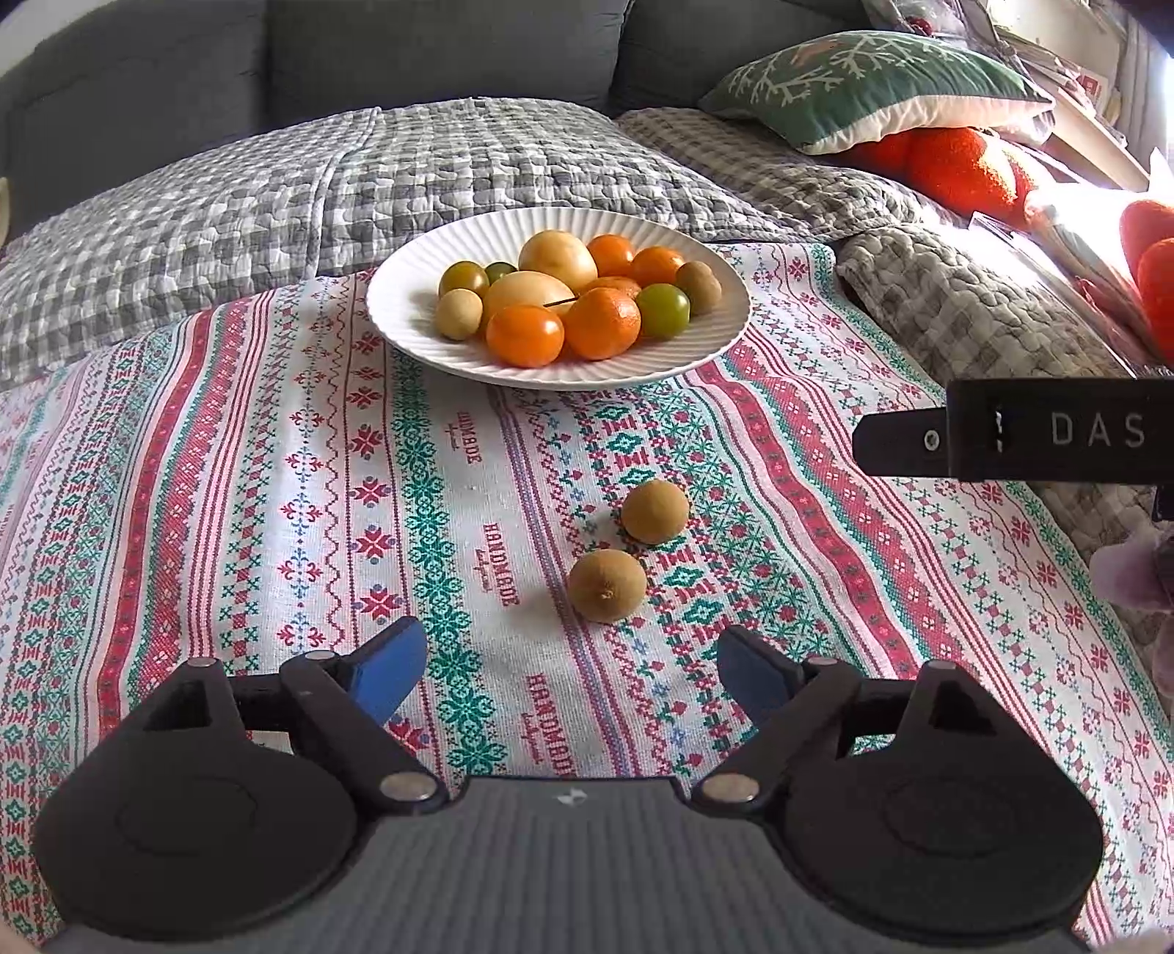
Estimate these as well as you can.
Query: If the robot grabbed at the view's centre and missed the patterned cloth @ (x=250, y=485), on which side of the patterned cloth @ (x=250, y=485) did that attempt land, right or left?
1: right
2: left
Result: 1
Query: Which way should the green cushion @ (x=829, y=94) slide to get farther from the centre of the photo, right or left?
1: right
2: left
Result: 1
